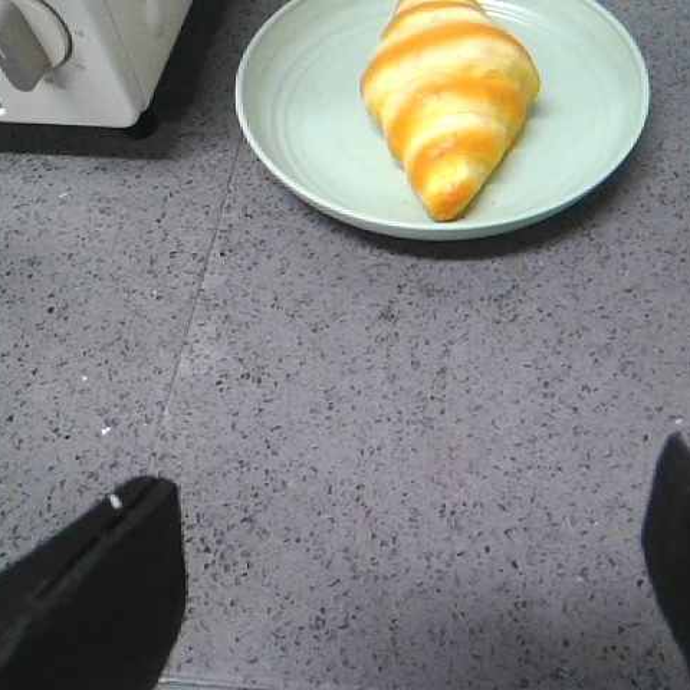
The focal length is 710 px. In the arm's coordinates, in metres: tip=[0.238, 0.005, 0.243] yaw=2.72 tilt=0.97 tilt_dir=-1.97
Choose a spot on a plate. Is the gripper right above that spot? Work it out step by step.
Plate: at (308, 125)
Going straight down, the gripper lands at: (432, 671)
Error right in the image: about -0.052 m
Error up in the image: about 0.252 m
Image right, in the arm's axes = (cos(yaw), sin(yaw)) = (cos(2.72), sin(2.72)) = (-0.912, 0.409)
Image up, in the arm's axes = (-sin(yaw), cos(yaw)) = (-0.409, -0.912)
Move = error right * image right + error up * image up = -0.052 * (-0.912, 0.409) + 0.252 * (-0.409, -0.912) = (-0.056, -0.251) m
Target = tip + move = (0.238, 0.005) + (-0.056, -0.251) = (0.182, -0.246) m
Length of the move = sqrt((-0.056)^2 + (-0.251)^2) = 0.257 m
Lined up (within 0.02 m)? 0.257 >= 0.02, so no
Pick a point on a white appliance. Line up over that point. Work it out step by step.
White appliance: at (20, 61)
Going straight down, the gripper lands at: (432, 671)
Error right in the image: about -0.154 m
Error up in the image: about 0.213 m
Image right, in the arm's axes = (cos(yaw), sin(yaw)) = (cos(2.72), sin(2.72)) = (-0.912, 0.409)
Image up, in the arm's axes = (-sin(yaw), cos(yaw)) = (-0.409, -0.912)
Move = error right * image right + error up * image up = -0.154 * (-0.912, 0.409) + 0.213 * (-0.409, -0.912) = (0.053, -0.257) m
Target = tip + move = (0.238, 0.005) + (0.053, -0.257) = (0.291, -0.252) m
Length of the move = sqrt(0.053^2 + (-0.257)^2) = 0.262 m
Already lined up (within 0.02 m)? 0.262 >= 0.02, so no
